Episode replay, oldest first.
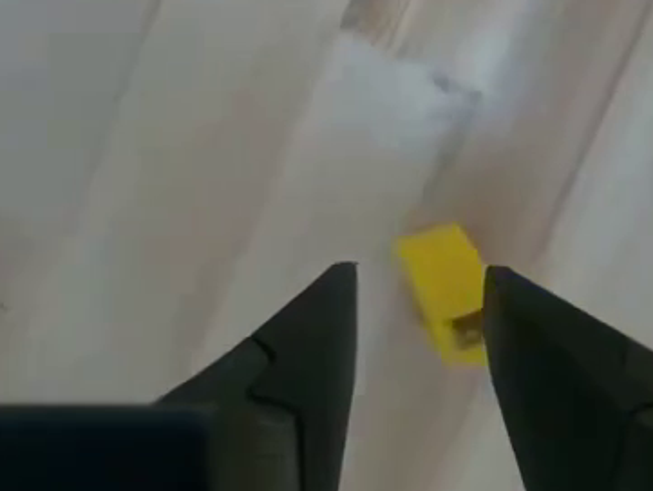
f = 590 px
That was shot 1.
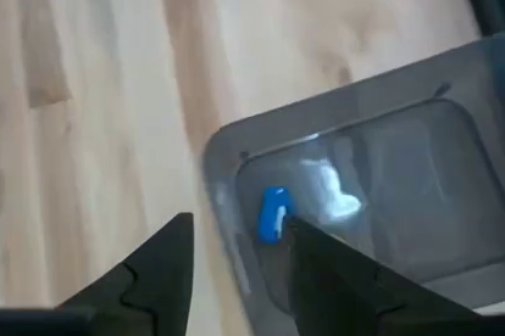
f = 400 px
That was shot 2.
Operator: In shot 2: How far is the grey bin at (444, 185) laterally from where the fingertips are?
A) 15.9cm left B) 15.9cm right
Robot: B
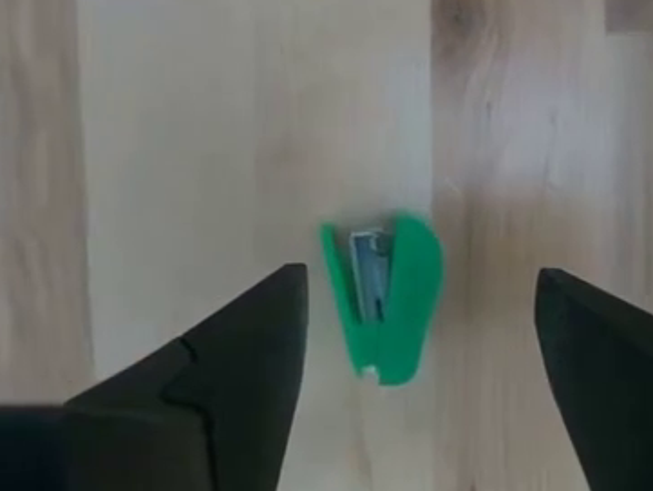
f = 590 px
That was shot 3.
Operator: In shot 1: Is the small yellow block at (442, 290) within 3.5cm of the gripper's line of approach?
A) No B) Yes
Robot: B
